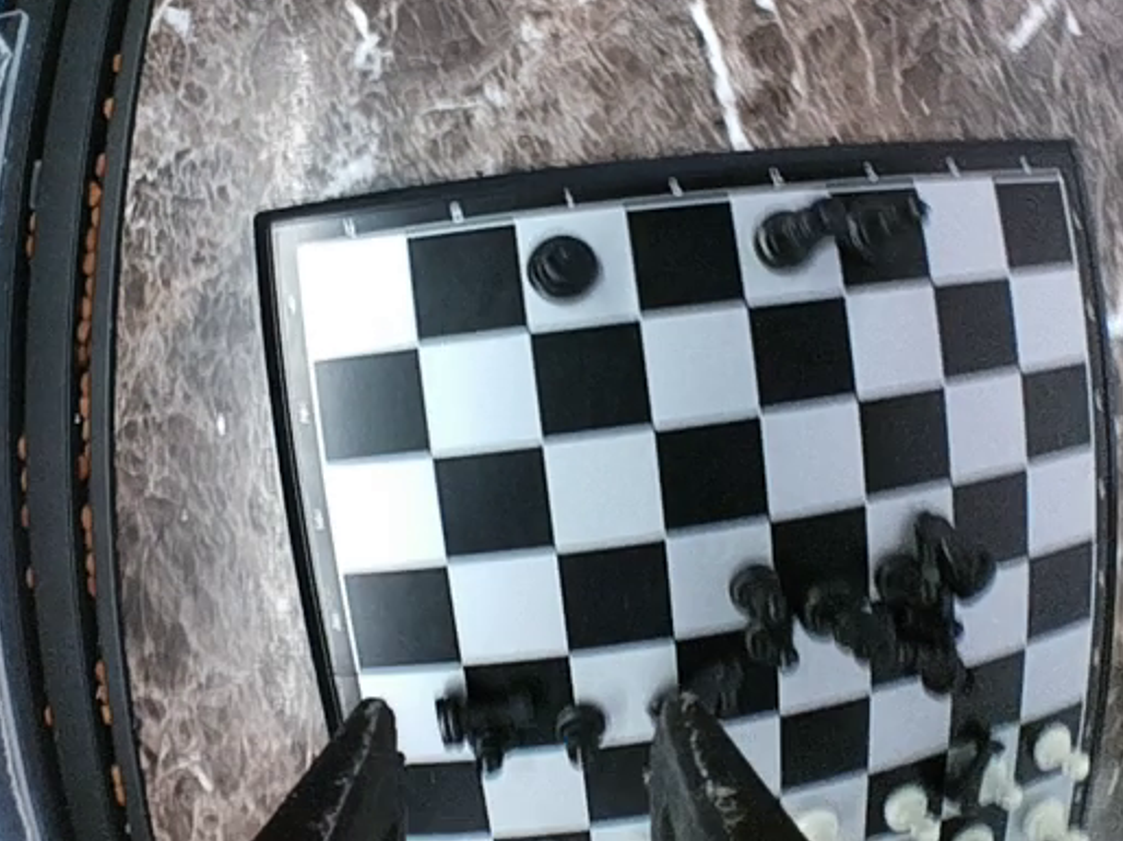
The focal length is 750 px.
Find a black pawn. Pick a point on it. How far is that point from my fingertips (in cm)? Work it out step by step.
Where the fingertips would meet: pixel (528, 733), depth ≈ 9.4 cm
Black pawn: pixel (562, 265), depth ≈ 20.9 cm
Forward = object depth − fingertip depth = 20.9 − 9.4 = 11.5 cm
Right of the fingertips ≈ 1.0 cm
Down from the fingertips ≈ -7.7 cm
Straight-line distance = √(forward² + right² + down²) = √(11.5² + 1.0² + (-7.7)²) = 13.9 cm
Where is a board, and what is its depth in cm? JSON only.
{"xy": [534, 481], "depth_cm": 20.9}
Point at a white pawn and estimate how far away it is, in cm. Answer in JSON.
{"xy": [1054, 750], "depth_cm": 19.9}
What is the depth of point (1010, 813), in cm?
20.5
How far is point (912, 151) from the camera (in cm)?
21.1
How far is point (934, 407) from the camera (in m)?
0.208
